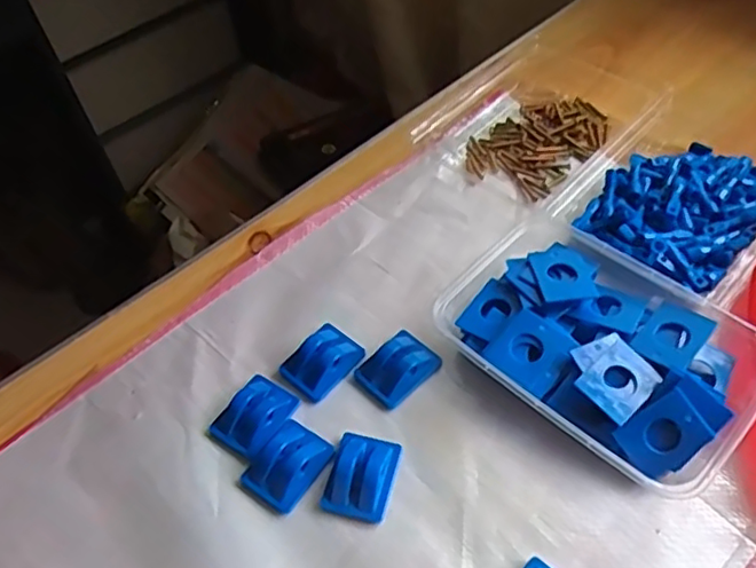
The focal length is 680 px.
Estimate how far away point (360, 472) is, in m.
0.358
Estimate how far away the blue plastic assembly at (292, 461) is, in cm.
37.1
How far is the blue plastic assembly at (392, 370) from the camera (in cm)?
40.1
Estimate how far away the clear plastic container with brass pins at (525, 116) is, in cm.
52.2
